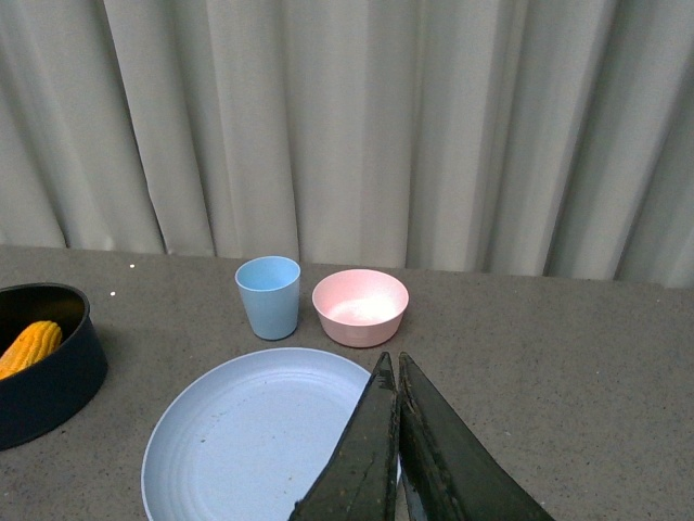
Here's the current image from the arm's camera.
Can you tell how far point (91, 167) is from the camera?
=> 64.4 cm.
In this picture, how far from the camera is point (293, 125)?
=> 60.6 cm.
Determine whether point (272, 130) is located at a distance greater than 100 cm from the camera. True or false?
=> False.
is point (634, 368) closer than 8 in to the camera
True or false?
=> False.
